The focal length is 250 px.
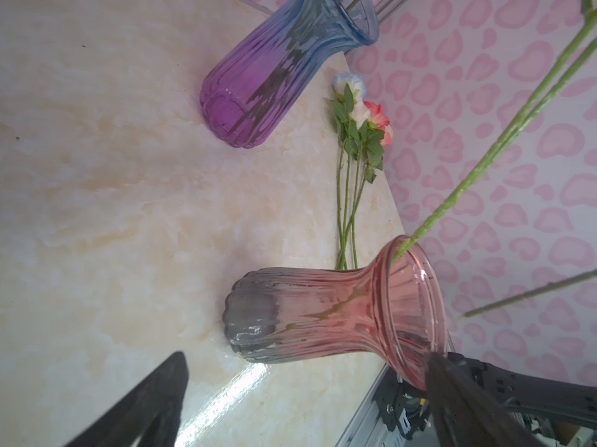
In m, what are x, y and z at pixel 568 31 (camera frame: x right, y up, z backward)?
(0.529, 0.352, -0.479)

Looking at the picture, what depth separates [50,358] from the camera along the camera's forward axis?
0.20m

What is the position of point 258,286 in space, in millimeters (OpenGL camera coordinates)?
(-44, -64, -275)

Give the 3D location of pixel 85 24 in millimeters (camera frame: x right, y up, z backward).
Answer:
(-231, 203, -277)

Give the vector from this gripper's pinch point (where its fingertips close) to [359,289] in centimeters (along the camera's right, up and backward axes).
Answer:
(4.4, 0.5, -9.1)

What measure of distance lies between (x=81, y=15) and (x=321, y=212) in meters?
0.39

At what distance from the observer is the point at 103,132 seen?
0.864 ft

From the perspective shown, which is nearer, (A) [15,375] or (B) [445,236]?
(A) [15,375]

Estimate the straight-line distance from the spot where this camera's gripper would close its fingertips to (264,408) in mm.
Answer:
271

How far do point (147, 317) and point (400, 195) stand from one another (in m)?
0.71

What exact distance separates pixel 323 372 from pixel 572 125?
2.215 feet

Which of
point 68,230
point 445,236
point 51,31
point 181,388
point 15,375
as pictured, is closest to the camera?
point 181,388

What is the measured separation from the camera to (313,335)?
0.22m

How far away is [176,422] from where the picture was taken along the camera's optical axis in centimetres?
8.7

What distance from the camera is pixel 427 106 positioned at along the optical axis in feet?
2.18

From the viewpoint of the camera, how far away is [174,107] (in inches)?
12.72

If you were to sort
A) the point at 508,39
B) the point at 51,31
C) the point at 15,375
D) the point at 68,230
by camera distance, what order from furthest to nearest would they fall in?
the point at 508,39
the point at 51,31
the point at 68,230
the point at 15,375

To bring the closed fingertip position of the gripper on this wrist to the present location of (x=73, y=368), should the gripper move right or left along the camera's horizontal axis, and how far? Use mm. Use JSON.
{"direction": "left", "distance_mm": 184}

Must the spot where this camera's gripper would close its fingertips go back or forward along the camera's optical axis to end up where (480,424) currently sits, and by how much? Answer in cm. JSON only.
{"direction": "back", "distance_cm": 3.0}

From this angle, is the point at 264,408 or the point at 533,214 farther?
the point at 533,214

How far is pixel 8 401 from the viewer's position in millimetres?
183

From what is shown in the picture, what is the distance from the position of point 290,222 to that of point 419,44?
1.931 feet

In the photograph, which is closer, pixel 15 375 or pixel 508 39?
pixel 15 375

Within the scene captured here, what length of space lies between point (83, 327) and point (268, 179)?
0.895 feet

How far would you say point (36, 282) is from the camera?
206 millimetres

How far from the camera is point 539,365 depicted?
24.83 inches

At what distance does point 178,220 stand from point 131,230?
4.8 centimetres
